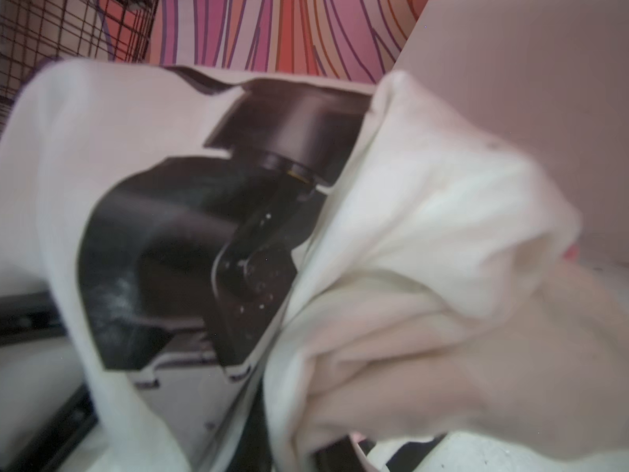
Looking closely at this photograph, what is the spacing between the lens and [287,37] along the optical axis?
32.6 centimetres

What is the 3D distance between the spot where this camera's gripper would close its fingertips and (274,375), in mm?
22

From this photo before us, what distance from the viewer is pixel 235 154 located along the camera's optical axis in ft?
0.214

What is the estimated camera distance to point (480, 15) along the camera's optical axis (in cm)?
27.5

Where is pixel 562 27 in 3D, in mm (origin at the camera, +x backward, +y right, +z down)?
(-222, 189, -150)

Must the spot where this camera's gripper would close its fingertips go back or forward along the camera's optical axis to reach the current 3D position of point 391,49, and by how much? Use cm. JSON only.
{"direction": "forward", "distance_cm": 27.7}

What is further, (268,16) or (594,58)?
(268,16)

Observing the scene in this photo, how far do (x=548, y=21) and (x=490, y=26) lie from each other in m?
0.047

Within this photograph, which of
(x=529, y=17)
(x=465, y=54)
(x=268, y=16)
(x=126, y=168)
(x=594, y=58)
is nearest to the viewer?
(x=126, y=168)

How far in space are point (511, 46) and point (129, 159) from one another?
31.5 centimetres

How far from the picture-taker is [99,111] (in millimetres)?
63

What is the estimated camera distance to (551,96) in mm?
218

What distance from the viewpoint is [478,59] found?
0.875 feet

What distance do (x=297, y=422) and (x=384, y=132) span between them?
0.236 feet

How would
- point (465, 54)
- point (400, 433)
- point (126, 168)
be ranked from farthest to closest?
point (465, 54)
point (400, 433)
point (126, 168)

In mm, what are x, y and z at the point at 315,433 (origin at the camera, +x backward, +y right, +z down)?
(-67, 0, 46)

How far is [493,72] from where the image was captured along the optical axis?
25.3 cm

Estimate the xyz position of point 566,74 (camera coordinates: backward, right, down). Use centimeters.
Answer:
(-21.4, 18.4, -11.2)

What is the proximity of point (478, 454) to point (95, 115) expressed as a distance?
0.283 m

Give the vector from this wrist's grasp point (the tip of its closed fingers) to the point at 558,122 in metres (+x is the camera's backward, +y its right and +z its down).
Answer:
(-0.117, 0.187, -0.128)

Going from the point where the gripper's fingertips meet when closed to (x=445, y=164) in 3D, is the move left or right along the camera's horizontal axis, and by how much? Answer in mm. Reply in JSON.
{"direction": "right", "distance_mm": 36}

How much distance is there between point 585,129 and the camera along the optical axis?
0.199 meters

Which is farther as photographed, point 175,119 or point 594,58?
point 594,58

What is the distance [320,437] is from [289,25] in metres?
0.390

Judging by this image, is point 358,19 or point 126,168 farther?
point 358,19

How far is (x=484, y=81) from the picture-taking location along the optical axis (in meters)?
0.257

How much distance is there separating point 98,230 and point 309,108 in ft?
0.194
